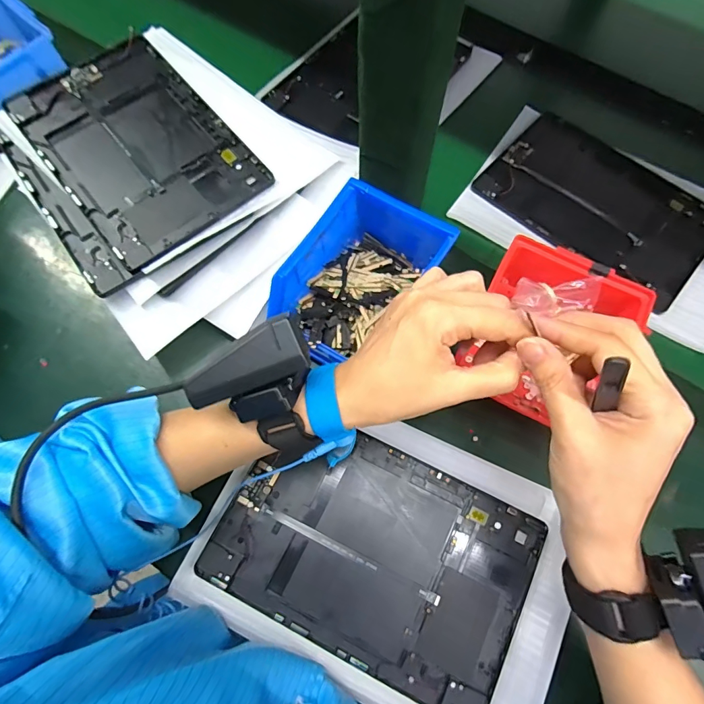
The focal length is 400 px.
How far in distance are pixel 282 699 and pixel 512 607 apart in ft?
0.58

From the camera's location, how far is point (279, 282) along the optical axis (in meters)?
0.33

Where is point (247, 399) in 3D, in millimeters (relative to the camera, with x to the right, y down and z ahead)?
(-58, 28, 228)

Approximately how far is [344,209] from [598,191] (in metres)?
0.30

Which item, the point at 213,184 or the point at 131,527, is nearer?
the point at 131,527

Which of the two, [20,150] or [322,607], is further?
[20,150]

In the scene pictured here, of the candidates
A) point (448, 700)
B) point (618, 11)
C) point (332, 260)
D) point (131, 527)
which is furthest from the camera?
point (618, 11)

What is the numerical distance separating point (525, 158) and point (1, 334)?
568 millimetres

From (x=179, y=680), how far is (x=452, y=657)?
0.20m

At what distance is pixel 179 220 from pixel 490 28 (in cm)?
45.6

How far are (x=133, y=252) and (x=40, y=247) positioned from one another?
5.20 inches

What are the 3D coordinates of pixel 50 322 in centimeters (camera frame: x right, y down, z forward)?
(-28.1, -2.5, 39.3)

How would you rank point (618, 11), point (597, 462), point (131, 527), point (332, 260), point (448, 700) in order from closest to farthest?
point (597, 462), point (131, 527), point (448, 700), point (332, 260), point (618, 11)

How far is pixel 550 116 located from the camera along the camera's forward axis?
1.622ft

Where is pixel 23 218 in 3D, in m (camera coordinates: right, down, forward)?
(-0.339, -0.135, 0.442)

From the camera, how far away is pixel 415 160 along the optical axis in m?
0.33

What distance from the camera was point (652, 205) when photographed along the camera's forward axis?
448 mm

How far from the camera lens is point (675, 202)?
1.462ft

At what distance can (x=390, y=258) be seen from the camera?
393 millimetres

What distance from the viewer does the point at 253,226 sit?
389 millimetres

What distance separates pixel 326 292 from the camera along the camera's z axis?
363 mm

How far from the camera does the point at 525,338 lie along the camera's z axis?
21.9cm

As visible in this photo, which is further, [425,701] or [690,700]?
[425,701]
